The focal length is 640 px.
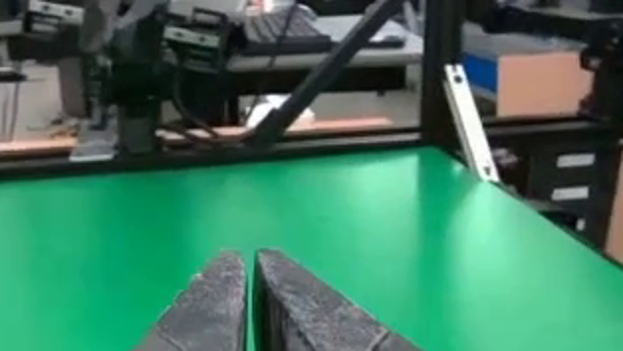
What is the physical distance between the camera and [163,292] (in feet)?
1.568

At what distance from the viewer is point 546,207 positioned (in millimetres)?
862

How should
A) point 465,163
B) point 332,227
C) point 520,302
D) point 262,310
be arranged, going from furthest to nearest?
point 465,163 → point 332,227 → point 520,302 → point 262,310

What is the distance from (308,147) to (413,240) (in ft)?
0.837

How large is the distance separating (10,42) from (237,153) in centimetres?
49.6

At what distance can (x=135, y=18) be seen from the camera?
0.525m

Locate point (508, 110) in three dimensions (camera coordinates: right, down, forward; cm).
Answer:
(62.2, -21.3, 223.0)

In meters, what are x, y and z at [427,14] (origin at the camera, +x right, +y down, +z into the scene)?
(0.135, -0.194, 0.814)

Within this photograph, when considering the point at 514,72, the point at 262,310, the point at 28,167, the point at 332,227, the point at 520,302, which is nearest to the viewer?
the point at 262,310

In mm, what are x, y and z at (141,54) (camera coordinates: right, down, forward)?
(-148, -106, 544)

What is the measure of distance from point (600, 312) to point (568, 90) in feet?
6.254

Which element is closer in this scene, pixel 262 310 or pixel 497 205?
pixel 262 310

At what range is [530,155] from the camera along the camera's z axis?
2.861ft

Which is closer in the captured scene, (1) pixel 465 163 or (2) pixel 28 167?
(2) pixel 28 167

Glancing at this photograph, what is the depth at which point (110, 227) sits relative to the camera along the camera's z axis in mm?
588

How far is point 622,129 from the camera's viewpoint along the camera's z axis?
2.919ft

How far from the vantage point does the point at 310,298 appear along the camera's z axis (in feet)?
0.286

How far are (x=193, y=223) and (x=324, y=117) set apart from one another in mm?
567

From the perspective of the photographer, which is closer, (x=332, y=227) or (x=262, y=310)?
(x=262, y=310)

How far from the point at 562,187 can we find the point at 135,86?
55.9 centimetres

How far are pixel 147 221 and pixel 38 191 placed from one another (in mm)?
163

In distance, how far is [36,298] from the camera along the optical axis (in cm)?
46.1

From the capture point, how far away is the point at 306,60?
1.120m
